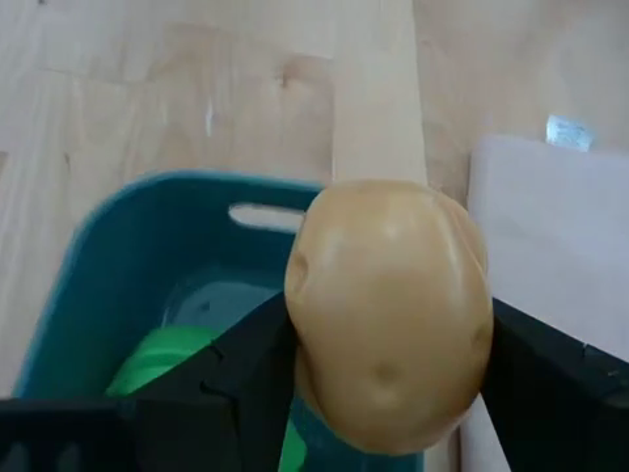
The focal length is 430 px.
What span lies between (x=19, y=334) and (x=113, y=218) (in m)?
0.077

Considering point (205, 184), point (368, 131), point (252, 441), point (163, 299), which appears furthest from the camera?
point (368, 131)

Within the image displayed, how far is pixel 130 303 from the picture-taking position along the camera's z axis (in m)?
0.141

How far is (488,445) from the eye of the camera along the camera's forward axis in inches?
5.87

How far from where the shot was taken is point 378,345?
75 mm

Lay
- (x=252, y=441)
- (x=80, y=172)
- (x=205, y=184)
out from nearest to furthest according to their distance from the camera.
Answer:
1. (x=252, y=441)
2. (x=205, y=184)
3. (x=80, y=172)

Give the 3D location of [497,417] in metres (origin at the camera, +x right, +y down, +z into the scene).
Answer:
(0.039, 0.038, 0.086)

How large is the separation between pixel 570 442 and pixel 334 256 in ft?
0.160

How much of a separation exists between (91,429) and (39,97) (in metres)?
0.216

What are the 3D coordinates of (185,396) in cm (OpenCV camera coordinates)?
(-1.8, 2.2, 6.0)

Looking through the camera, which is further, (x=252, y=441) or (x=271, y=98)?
(x=271, y=98)

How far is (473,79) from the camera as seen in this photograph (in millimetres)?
238

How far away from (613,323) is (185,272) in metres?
0.177

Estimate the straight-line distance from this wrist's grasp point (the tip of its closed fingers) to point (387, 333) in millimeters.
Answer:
34

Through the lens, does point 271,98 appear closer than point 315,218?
No

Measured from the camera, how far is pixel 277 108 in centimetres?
21.6

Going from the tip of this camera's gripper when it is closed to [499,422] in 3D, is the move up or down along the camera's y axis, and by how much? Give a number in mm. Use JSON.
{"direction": "down", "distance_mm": 19}

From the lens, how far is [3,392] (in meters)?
0.154

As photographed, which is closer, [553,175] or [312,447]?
[312,447]

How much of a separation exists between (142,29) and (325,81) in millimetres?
99

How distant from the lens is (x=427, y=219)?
0.263 ft

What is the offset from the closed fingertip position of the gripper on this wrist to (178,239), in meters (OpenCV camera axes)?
(-0.065, -0.019, 0.039)

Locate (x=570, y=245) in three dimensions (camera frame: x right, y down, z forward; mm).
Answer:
(117, 4, 184)

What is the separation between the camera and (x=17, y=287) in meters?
0.170

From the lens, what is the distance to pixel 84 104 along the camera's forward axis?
0.207 metres

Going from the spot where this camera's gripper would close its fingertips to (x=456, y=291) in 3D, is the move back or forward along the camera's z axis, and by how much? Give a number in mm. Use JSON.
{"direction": "back", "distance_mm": 32}

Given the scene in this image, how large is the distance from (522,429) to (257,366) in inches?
2.00
